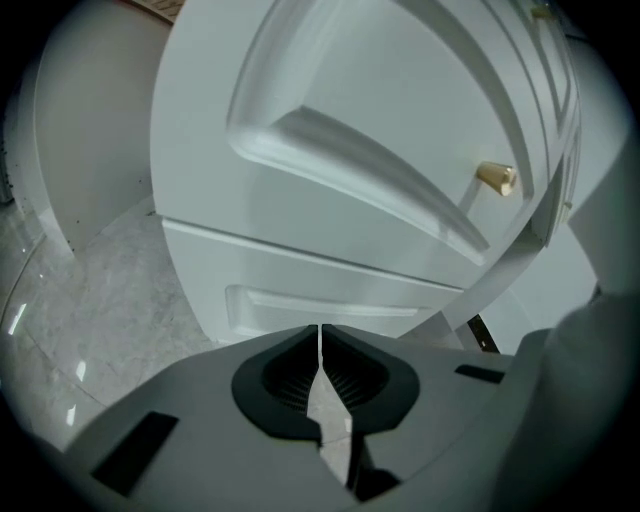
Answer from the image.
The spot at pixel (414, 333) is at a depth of 0.525 metres.
